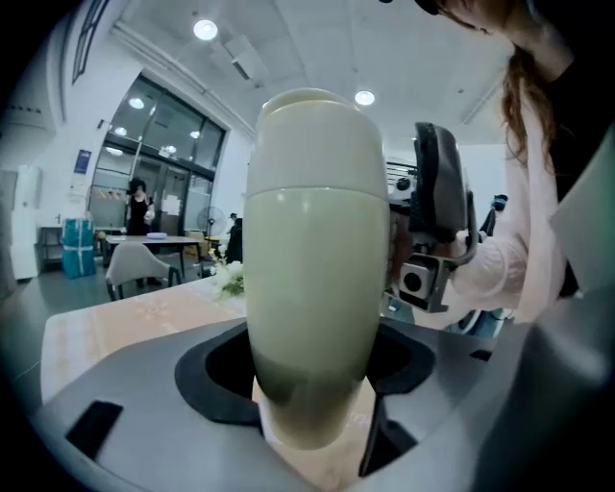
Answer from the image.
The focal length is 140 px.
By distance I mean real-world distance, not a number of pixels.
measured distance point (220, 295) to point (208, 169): 539 centimetres
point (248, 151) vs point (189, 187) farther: point (248, 151)
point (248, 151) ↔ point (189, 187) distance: 286 centimetres
